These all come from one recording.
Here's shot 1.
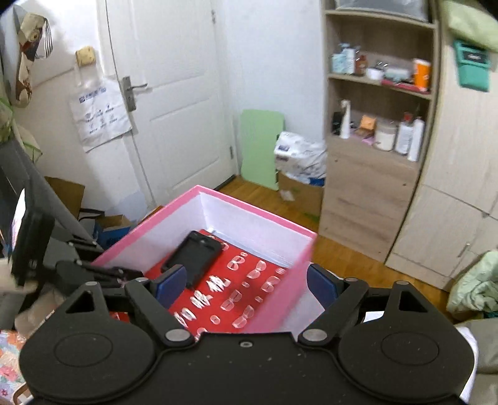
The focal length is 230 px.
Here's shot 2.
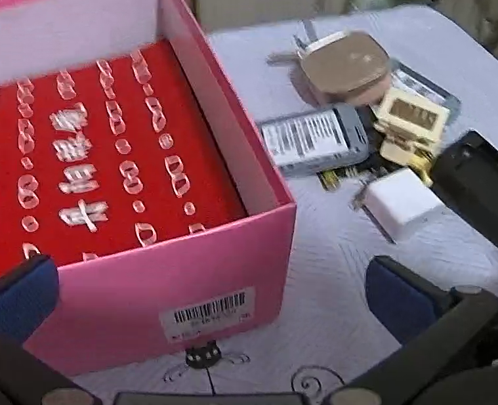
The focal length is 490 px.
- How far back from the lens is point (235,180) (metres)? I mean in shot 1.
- about 1.936 m
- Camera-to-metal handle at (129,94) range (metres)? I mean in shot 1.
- about 1.009 m
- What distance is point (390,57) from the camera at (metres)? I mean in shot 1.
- about 0.745 m
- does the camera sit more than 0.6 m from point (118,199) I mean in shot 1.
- yes
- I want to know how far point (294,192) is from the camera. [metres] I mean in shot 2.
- about 0.359 m
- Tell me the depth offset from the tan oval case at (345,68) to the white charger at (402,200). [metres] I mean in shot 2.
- about -0.078 m
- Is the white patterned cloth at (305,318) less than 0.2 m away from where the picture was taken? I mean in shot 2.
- no
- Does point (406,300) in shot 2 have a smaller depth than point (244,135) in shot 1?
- yes
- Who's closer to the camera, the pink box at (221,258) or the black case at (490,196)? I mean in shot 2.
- the pink box
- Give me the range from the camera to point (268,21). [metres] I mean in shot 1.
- about 1.040 m
